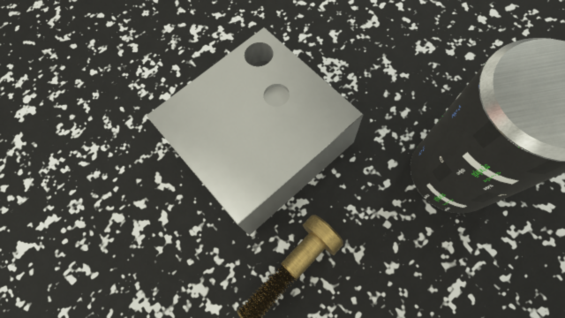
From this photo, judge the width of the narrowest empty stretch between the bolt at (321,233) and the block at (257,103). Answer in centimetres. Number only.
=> 2.3
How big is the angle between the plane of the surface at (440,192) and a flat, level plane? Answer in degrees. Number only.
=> 90
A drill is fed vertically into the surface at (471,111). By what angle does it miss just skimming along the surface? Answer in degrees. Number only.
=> 0
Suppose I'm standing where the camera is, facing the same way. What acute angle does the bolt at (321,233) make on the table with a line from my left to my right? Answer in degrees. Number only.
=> 46
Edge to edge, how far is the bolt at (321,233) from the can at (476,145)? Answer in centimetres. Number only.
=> 7.3
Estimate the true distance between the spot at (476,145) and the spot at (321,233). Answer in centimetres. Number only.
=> 10.8
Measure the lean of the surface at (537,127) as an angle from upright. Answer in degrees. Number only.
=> 90
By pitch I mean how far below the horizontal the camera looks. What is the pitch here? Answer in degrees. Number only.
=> 69
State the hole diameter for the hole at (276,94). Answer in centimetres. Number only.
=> 1.9
